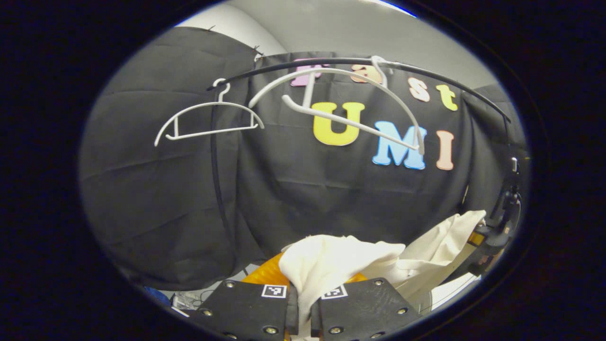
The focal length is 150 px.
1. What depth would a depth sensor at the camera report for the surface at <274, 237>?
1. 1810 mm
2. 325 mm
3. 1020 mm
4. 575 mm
3
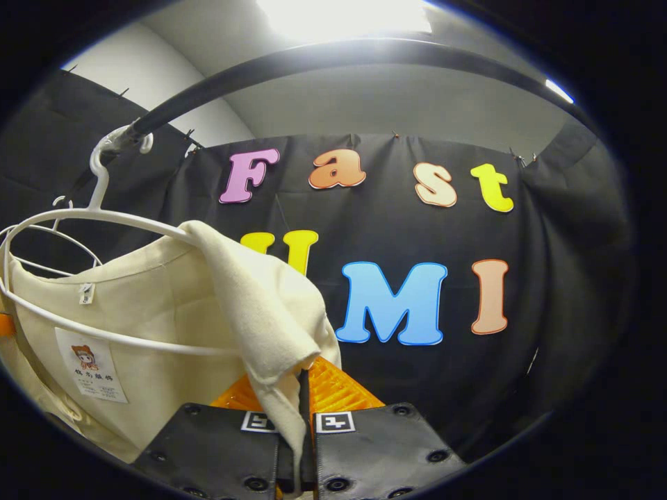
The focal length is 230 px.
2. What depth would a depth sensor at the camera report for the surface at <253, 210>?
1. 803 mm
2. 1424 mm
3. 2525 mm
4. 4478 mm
1
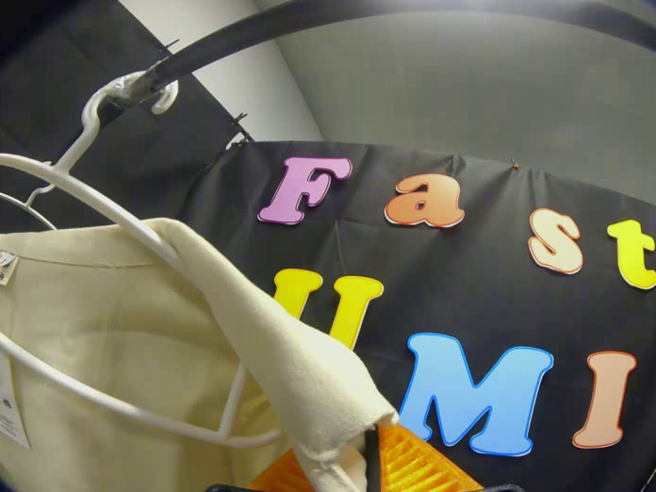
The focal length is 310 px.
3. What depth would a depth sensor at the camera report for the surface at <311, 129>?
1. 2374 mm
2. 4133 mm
1
